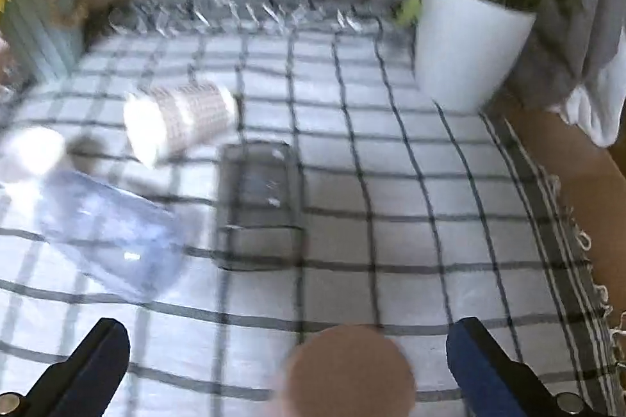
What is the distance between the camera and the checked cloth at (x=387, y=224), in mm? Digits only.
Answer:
333
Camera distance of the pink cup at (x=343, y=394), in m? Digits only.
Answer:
0.147
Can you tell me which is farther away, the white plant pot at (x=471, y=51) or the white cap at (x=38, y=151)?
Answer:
white plant pot
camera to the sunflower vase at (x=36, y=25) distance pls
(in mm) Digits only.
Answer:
378
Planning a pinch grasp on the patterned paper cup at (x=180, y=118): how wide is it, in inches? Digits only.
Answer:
2.3
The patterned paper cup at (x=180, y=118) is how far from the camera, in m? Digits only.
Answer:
0.331
